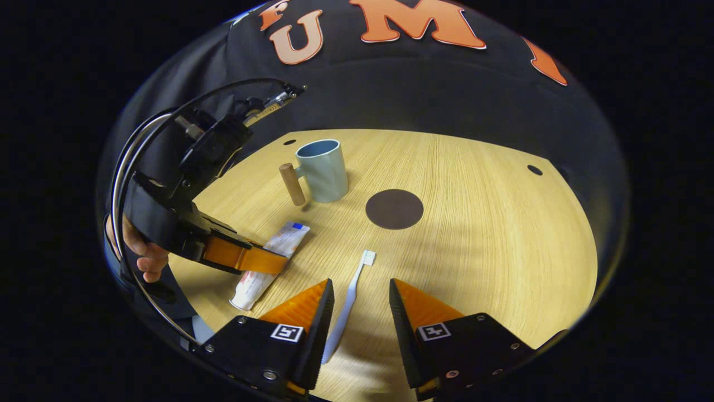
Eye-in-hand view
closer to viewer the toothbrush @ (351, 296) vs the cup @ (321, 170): The toothbrush.
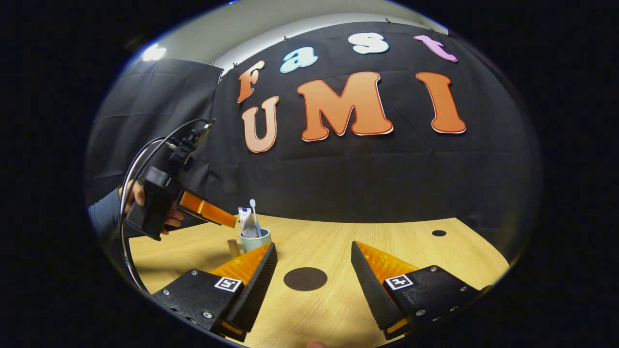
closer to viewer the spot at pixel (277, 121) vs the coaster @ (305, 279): The coaster @ (305, 279).
